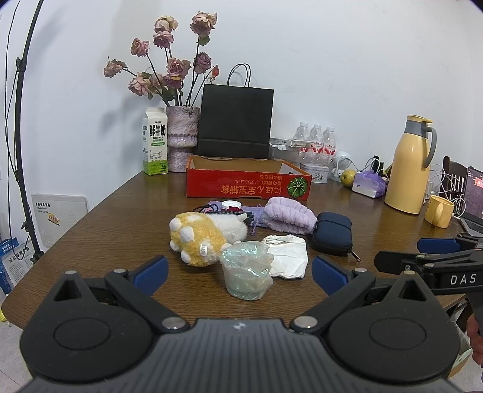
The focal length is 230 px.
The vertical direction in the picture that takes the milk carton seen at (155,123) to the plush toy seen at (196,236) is down.
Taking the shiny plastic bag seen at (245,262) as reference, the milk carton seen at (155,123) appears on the left side in the photo.
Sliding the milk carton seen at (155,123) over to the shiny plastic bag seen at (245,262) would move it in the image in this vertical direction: down.
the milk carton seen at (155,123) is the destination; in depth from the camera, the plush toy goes farther
